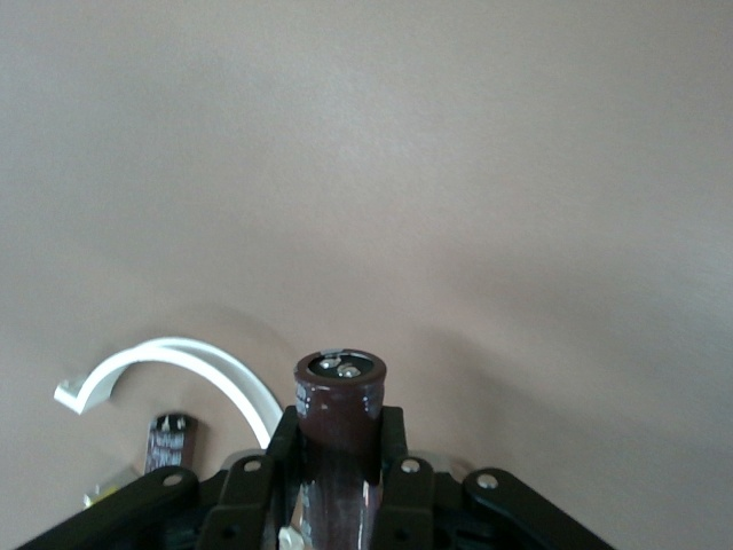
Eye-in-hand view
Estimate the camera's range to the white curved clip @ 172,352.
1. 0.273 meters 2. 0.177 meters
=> 1. 0.273 meters
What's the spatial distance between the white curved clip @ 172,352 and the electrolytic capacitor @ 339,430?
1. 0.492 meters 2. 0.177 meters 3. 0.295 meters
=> 2. 0.177 meters
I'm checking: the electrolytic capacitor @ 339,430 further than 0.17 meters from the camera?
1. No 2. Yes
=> 1. No
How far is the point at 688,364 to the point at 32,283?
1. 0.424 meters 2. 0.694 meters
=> 1. 0.424 meters
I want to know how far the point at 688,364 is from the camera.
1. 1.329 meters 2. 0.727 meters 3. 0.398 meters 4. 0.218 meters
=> 4. 0.218 meters
